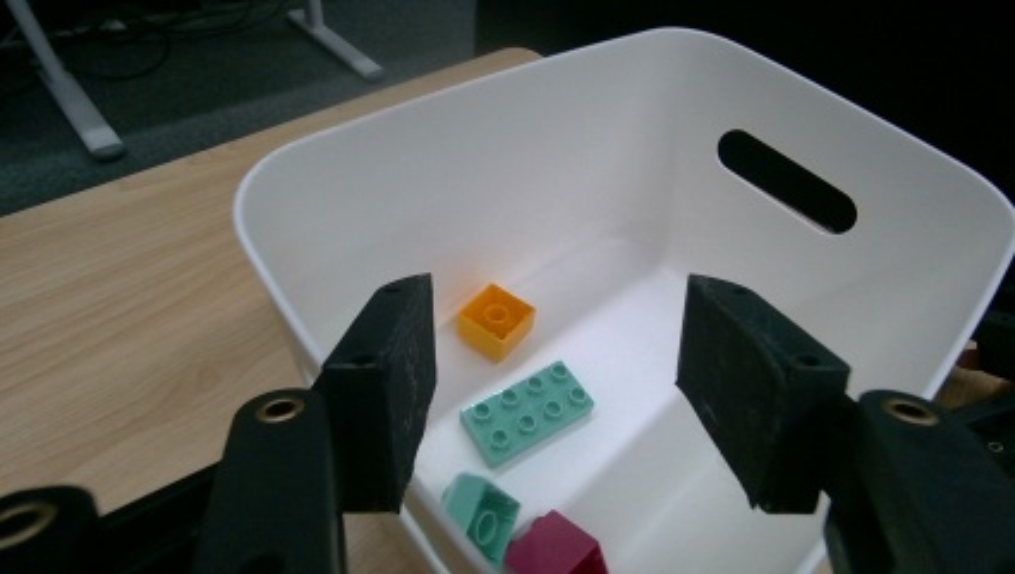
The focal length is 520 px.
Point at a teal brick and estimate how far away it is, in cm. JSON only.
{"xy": [530, 412], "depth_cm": 26.2}
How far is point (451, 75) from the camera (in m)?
0.487
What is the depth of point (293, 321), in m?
0.126
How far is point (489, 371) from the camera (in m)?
0.286
